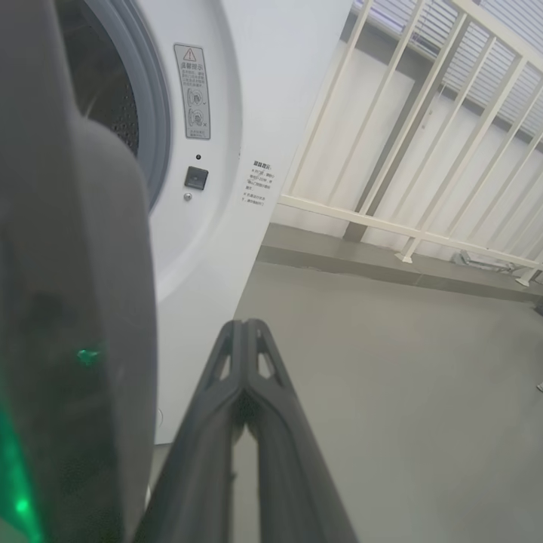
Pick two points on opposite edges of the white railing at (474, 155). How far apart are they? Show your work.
Actual span ≈ 78.9 cm
Endpoints: (434, 243), (527, 43)
Span in the image = sqrt((527 - 434)^2 + (243 - 43)^2) = 221 px
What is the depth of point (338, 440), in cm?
72.2
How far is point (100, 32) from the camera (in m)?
0.294
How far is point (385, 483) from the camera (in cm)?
66.7
